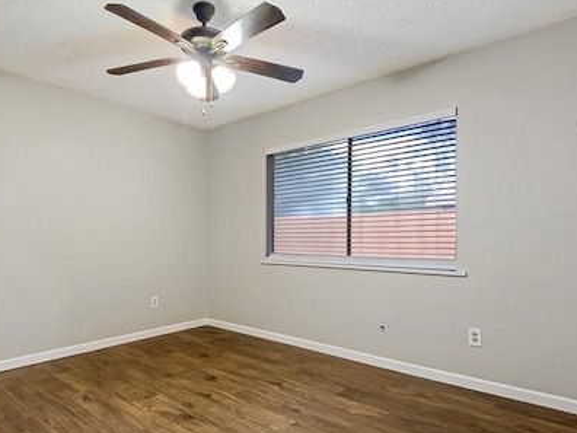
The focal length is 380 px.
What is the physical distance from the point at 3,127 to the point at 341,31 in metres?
2.68

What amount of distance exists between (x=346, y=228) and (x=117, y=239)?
2248mm

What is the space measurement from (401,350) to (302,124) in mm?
2266

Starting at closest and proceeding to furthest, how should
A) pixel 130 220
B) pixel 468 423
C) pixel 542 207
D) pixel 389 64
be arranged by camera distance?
pixel 468 423 → pixel 542 207 → pixel 389 64 → pixel 130 220

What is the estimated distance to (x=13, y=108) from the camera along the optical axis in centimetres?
294

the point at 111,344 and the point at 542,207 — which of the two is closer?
the point at 542,207

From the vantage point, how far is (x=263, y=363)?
3144 mm

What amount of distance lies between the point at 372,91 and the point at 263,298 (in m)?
2.23

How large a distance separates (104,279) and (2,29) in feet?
7.04

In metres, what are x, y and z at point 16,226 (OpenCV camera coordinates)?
(-2.27, 0.09, 2.87)

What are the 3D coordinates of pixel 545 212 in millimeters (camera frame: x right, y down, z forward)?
(1584, -2, 2664)

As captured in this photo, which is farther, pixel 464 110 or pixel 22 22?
pixel 464 110

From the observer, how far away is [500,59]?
2.90 meters

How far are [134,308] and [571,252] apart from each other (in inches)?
141

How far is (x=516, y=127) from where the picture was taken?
2.81 metres

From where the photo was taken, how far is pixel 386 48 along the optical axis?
2941mm

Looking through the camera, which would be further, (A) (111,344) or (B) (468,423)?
(A) (111,344)

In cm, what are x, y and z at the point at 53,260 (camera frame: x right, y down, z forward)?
(-211, 39, 309)

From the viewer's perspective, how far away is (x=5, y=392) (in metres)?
2.26

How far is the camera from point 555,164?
2.66m

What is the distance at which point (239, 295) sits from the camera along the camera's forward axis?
423cm

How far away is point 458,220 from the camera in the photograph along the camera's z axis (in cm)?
296

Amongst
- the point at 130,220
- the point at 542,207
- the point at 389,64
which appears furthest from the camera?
the point at 130,220
